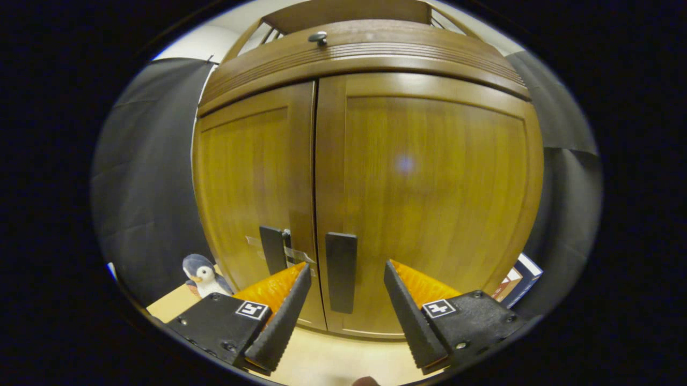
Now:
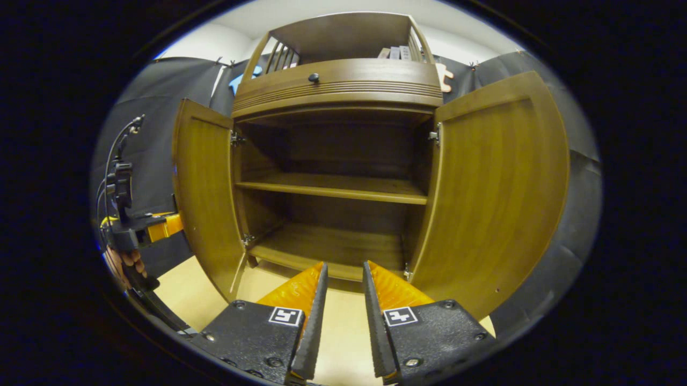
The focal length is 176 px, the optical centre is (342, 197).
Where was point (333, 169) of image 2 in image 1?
hidden
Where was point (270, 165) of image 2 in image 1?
hidden
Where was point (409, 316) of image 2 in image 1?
on the gripper
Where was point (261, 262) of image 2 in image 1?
hidden
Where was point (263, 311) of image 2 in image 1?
on the gripper
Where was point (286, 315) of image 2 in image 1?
on the gripper
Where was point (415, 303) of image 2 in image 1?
on the gripper
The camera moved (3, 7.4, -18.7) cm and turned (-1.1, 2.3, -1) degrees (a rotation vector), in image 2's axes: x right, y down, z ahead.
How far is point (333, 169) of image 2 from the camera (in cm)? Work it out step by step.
Match in image 1: hidden, so can't triangulate
Depth ≈ 66.5 cm
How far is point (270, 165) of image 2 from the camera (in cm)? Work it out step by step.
Match in image 1: hidden, so can't triangulate
Depth ≈ 59.7 cm
